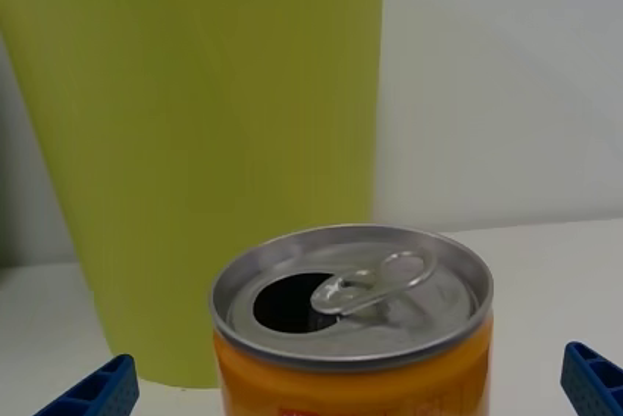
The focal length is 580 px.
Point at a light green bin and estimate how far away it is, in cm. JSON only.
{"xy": [206, 96], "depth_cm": 22.7}
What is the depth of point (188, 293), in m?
0.265
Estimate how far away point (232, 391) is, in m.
0.096
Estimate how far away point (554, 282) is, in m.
0.378
